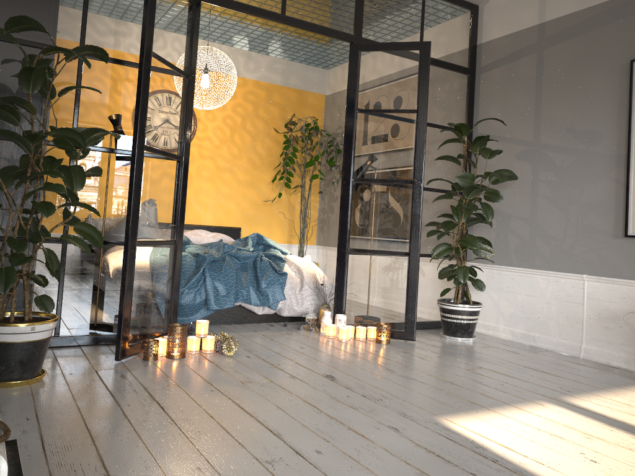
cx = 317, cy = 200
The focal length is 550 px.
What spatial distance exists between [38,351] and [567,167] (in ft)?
12.3

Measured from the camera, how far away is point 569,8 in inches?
170

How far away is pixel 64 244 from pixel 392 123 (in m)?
2.49

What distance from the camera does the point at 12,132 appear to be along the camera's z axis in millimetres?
2549

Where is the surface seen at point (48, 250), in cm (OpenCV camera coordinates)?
(-128, 24, 262)

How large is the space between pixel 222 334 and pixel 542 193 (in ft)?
8.93

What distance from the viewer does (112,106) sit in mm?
3465

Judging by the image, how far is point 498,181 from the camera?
4.29 m

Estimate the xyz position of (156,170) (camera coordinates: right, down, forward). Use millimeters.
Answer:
(-974, -180, 3320)

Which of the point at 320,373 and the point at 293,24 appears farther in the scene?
the point at 293,24

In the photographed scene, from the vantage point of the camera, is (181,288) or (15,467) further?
(181,288)

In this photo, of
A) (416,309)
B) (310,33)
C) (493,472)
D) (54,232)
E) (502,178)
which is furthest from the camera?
(310,33)

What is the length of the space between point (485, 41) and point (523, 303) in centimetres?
237

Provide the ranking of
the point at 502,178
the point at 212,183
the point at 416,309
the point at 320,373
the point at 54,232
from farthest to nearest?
the point at 212,183, the point at 416,309, the point at 502,178, the point at 54,232, the point at 320,373

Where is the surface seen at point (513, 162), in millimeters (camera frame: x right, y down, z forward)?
(1664, -327, 4666)

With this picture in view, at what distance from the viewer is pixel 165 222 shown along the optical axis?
3.45m

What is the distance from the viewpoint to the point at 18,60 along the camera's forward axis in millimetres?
3197

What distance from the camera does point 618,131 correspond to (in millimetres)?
3897

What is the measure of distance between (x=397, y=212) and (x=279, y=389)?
1915 mm

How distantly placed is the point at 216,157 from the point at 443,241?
3028 millimetres

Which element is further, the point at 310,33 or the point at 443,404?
the point at 310,33

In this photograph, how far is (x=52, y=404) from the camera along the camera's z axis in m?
2.30

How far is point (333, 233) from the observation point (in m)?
6.98
